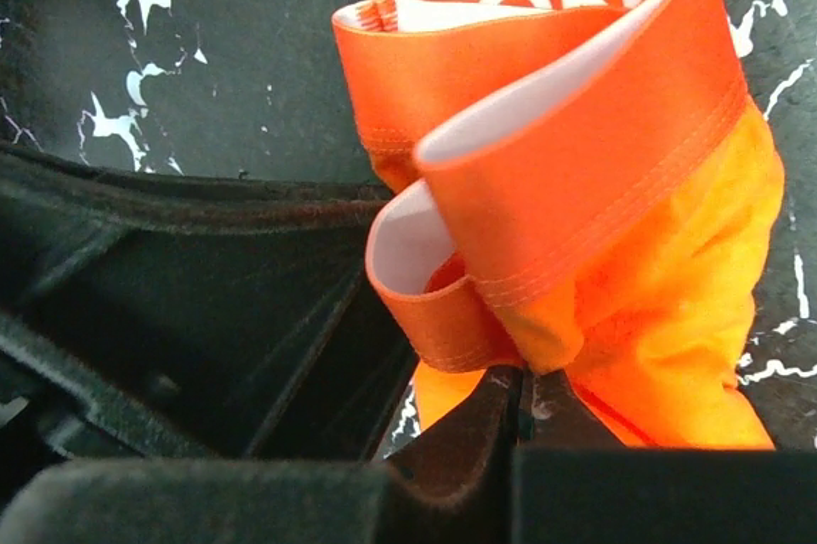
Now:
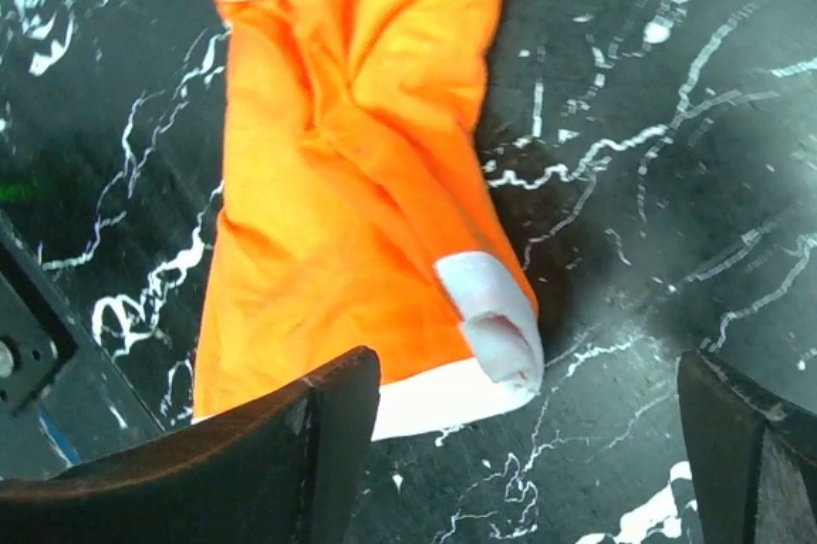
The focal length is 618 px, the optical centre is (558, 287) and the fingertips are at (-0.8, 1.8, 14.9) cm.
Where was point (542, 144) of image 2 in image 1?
[814, 325]
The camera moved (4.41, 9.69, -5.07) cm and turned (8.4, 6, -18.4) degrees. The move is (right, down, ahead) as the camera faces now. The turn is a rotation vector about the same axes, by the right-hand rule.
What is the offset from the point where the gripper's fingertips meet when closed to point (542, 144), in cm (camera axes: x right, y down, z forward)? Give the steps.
In image 1: (814, 325)
Lens distortion: small
Without the rotation = (814, 325) rotated by (-8.4, -6, 18.4) degrees = (709, 482)
Parallax in y = 482 - 144 = 338 px
Pixels from centre = 482 - 287 = 195 px
Depth = (focal length * move down - pixels from centre * move ahead) / parallax = (618 * 9.69 - 195 * (-5.07)) / 338 = (5988.42 - (-988.65)) / 338 = 6977.07 / 338 = 20.6 cm
Right of the camera = (x - centre x) * depth / focal length = (542 - 558) * 20.6 / 618 = -0.5 cm
Down from the camera = (y - centre y) * depth / focal length = (144 - 287) * 20.6 / 618 = -4.8 cm
Offset = (right, down, depth) - fingertips = (-0.5, -4.8, 20.6) - (-0.8, 1.8, 14.9) = (0.3, -6.6, 5.7) cm
Would the fingertips close on that exact spot? no
